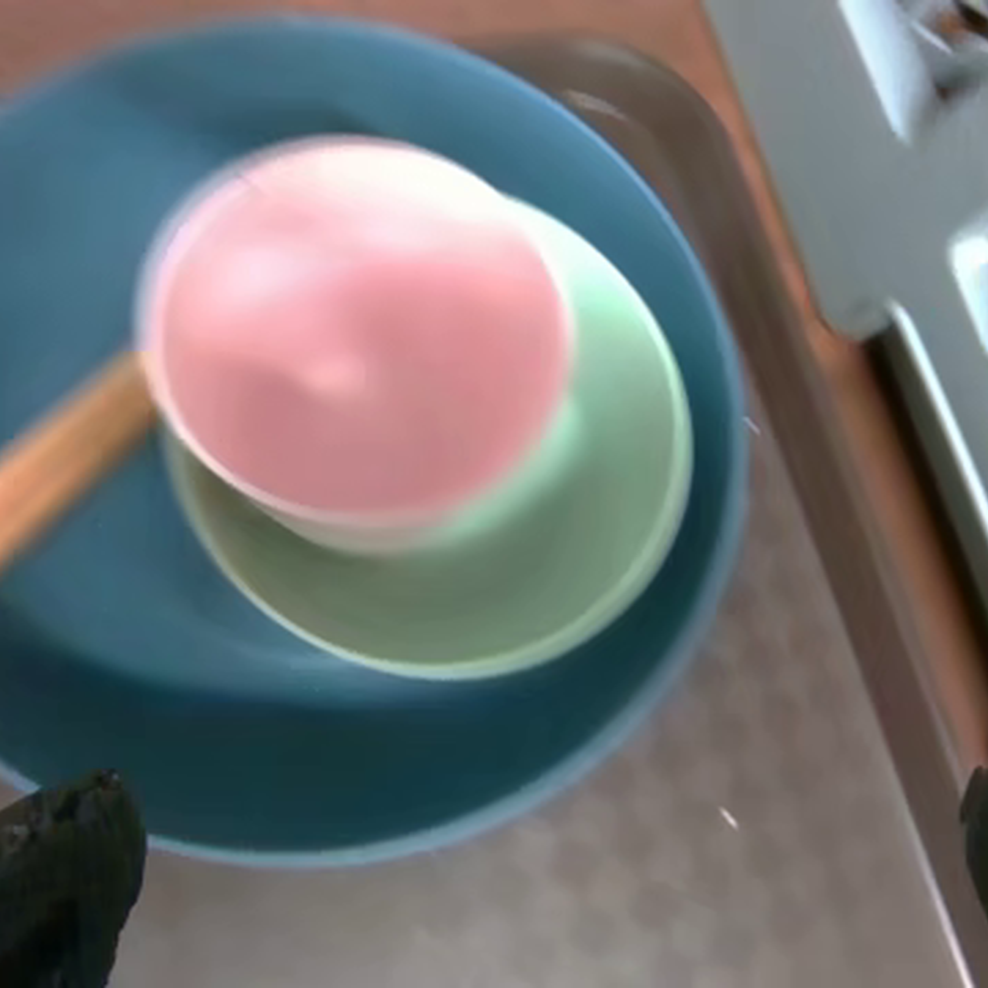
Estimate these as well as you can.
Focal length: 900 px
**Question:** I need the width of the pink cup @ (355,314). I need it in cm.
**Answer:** Approx. 7.7 centimetres.

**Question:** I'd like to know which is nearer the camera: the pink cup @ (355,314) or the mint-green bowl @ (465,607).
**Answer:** The pink cup.

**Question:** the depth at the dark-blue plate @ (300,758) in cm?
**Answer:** Approx. 21.0 centimetres.

